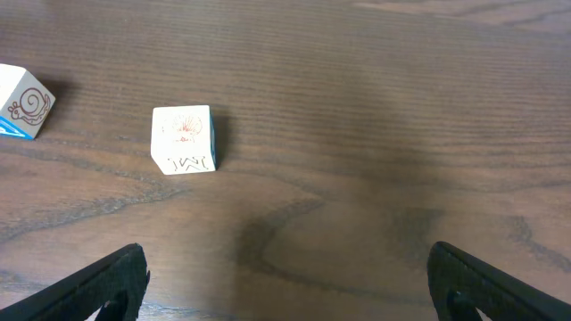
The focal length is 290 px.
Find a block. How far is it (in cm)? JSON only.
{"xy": [27, 99], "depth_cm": 16.0}
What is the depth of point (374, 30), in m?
0.239
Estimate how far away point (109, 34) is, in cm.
20.9
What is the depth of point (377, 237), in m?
0.170
